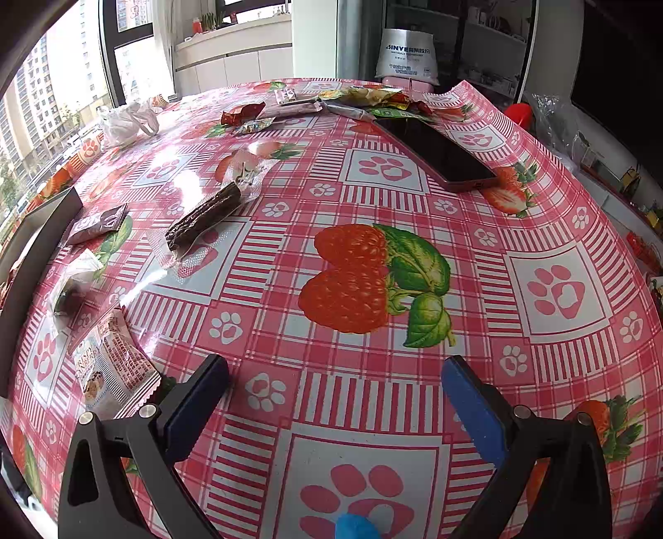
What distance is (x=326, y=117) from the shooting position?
11.61 inches

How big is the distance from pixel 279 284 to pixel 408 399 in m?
0.088

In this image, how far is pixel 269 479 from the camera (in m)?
0.080

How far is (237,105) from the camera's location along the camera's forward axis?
36.5cm

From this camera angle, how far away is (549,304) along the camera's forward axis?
0.123 m

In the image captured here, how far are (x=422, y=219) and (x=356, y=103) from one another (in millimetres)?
250

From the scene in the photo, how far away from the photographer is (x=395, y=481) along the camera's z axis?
8.0 cm

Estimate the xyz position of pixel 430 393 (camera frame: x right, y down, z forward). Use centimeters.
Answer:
(4.4, 5.0, 10.3)

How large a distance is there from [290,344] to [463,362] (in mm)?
80

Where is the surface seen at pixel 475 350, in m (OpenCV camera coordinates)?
(0.073, 0.034, 0.114)

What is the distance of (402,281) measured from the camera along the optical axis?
0.454ft

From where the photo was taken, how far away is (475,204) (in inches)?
7.21

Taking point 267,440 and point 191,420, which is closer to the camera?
point 191,420

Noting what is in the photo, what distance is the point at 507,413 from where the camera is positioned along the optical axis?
6.1cm

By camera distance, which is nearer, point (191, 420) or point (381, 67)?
point (191, 420)

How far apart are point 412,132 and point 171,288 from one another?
0.924 ft

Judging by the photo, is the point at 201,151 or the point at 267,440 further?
the point at 201,151
